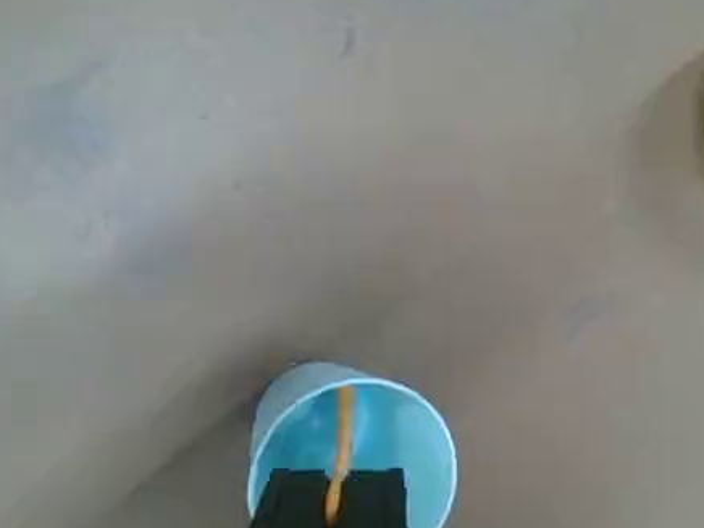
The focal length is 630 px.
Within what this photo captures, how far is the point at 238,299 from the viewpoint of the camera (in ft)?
0.924

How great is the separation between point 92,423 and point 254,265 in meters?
0.098

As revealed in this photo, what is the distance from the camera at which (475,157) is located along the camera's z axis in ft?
0.992

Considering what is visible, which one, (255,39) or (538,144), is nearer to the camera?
(255,39)

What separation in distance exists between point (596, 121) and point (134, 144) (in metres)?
0.221

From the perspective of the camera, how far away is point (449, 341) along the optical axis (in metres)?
0.307

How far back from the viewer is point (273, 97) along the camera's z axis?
0.279m

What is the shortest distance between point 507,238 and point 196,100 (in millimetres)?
158

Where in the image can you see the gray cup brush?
(344, 433)

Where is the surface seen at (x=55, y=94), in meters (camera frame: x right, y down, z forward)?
(-0.118, -0.067, 0.259)

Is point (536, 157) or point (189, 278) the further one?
point (536, 157)

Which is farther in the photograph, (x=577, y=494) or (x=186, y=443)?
(x=577, y=494)

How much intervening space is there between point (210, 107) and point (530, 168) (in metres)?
0.154

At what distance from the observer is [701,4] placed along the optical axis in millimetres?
325

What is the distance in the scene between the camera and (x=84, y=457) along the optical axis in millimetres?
271

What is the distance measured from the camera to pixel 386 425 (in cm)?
27.7

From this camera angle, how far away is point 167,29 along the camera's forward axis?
0.267 meters

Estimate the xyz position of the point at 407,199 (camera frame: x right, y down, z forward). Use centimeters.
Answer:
(2.6, -3.0, 29.6)
